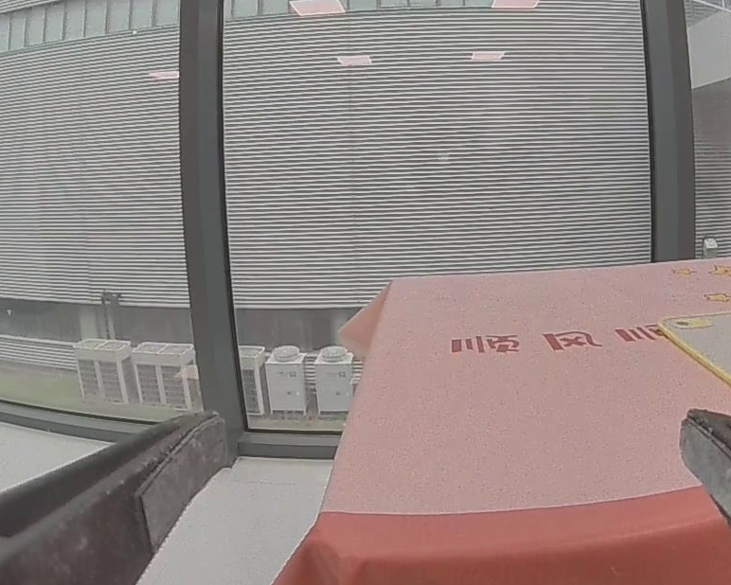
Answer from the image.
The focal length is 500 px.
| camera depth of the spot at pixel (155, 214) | 1.6 metres |
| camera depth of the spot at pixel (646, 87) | 1.3 metres |
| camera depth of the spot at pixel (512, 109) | 1.4 metres |
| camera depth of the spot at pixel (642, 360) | 0.4 metres |
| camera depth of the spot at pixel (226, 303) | 1.6 metres |
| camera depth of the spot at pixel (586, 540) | 0.2 metres |
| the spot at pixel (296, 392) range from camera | 1.7 metres |
